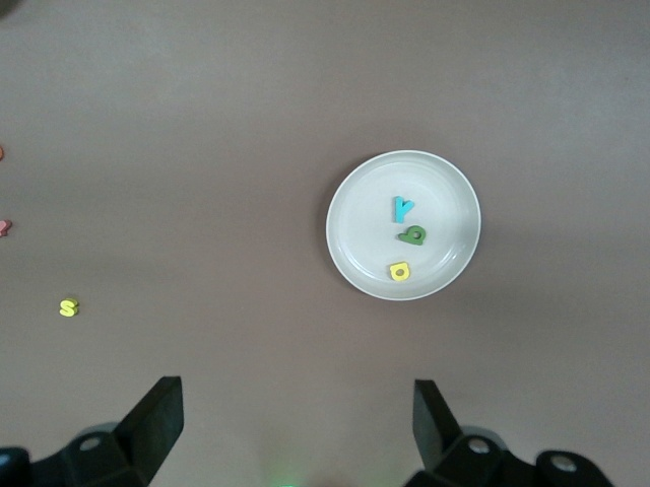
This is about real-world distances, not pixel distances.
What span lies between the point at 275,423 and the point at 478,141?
1.665 ft

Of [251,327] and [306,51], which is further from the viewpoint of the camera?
[251,327]

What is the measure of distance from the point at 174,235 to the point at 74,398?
0.32 meters

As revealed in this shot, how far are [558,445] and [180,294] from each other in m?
0.63

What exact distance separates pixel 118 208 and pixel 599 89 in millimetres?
631

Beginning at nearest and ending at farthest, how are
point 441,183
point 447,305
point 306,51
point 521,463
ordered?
point 521,463, point 306,51, point 441,183, point 447,305

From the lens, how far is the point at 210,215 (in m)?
0.52

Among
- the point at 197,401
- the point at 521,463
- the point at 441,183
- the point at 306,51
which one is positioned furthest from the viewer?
the point at 197,401

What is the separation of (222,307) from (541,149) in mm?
477

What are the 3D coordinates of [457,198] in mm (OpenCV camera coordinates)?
(167, -60, 505)

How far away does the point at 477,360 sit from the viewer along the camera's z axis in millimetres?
582

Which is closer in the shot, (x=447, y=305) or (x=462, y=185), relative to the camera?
(x=462, y=185)

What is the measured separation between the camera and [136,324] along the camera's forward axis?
1.852 feet

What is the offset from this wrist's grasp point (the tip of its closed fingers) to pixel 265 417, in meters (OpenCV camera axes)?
(-0.086, 0.209, 0.445)

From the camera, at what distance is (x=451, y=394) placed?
59.8 cm

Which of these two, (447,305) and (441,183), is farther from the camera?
(447,305)

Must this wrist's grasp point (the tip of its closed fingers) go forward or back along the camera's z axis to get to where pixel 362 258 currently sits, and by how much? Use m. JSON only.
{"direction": "forward", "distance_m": 0.368}

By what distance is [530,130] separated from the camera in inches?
19.42

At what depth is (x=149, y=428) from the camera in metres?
0.12

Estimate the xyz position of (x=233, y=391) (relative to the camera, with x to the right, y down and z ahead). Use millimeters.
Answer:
(-144, 223, 596)

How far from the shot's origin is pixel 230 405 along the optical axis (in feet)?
1.98

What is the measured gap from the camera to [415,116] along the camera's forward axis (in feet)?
1.60

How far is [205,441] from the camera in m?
0.62

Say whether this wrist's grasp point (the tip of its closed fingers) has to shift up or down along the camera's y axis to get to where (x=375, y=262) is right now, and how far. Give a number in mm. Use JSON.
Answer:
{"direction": "up", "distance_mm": 36}

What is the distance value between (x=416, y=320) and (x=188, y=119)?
40.8cm

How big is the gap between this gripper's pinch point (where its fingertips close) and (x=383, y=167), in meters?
0.38

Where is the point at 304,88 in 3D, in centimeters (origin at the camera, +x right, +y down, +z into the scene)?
(-2.9, -19.1, 47.8)
